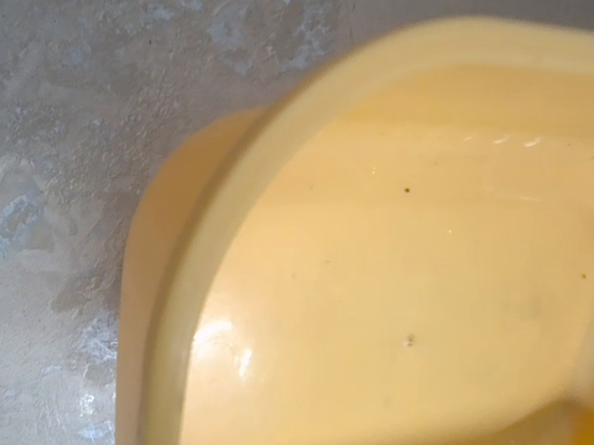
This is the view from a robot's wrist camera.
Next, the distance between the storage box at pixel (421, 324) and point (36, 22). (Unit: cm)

About 18.1 centimetres.

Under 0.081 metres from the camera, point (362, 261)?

No.

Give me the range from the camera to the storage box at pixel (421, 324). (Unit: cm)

The depth is 18.1 centimetres.

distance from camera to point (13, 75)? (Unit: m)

I'd say 0.150 metres.

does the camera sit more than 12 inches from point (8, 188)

No.

